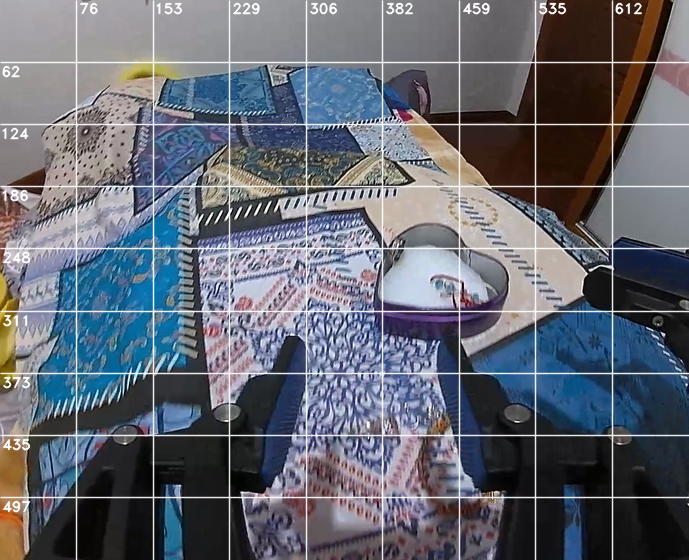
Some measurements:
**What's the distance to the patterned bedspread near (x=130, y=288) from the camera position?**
around 0.268 meters

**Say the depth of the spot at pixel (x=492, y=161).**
around 1.687 meters

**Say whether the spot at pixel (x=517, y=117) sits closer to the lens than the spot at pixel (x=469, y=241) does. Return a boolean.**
false

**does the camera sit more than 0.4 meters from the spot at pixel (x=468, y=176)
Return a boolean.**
true

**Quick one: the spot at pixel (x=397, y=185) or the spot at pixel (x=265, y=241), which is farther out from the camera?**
the spot at pixel (x=397, y=185)

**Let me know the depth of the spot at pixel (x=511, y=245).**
around 0.313 meters

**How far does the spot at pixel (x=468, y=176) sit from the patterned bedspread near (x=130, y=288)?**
around 0.577 meters

